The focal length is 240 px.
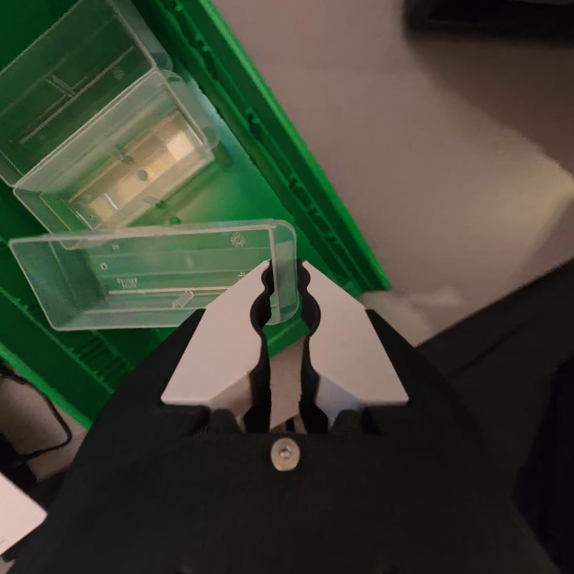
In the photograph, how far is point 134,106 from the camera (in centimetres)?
18.2

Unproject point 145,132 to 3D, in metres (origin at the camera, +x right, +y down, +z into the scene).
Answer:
(-0.124, -0.134, 0.210)

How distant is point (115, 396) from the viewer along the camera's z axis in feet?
0.210

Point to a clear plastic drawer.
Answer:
(155,276)

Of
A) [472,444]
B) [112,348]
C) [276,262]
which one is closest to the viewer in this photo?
[472,444]

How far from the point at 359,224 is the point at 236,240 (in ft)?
0.470

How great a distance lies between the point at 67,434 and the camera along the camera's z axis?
261mm

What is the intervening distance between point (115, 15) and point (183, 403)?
0.871ft

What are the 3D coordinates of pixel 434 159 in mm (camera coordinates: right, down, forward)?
(142, -123, 233)

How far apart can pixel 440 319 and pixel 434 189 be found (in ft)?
0.451

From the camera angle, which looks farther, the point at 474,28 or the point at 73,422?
the point at 73,422

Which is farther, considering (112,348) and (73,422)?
(73,422)

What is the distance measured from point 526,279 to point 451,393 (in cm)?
29.6

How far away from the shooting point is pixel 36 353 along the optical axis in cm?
15.5

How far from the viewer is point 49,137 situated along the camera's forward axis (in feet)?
0.676

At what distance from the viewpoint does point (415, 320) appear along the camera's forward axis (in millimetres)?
266

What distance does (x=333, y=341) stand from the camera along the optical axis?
8.0 cm

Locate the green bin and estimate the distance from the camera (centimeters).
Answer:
(279,139), 14.3 centimeters

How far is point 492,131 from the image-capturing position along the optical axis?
0.230 meters
